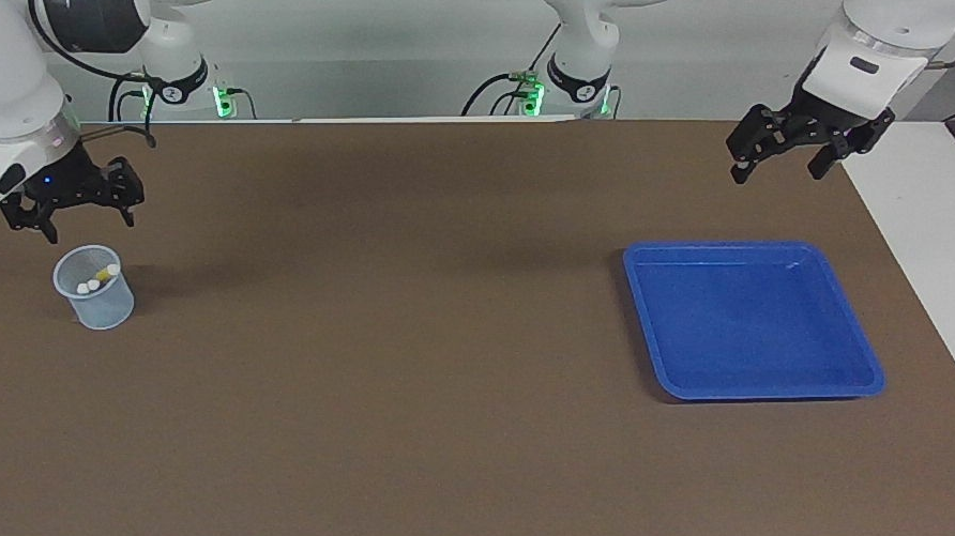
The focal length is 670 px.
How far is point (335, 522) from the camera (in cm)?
83.3
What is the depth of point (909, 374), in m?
0.96
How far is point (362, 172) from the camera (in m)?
1.17
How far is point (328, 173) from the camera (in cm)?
116.9
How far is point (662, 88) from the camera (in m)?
2.04
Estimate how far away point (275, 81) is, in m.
1.96
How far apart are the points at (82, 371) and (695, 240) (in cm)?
96.3
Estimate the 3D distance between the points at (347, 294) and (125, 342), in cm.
33.0
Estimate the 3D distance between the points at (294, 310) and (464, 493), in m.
0.36
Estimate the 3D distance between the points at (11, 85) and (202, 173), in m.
0.58
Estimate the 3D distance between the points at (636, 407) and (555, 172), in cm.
43.7
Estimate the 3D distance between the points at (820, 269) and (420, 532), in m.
0.76
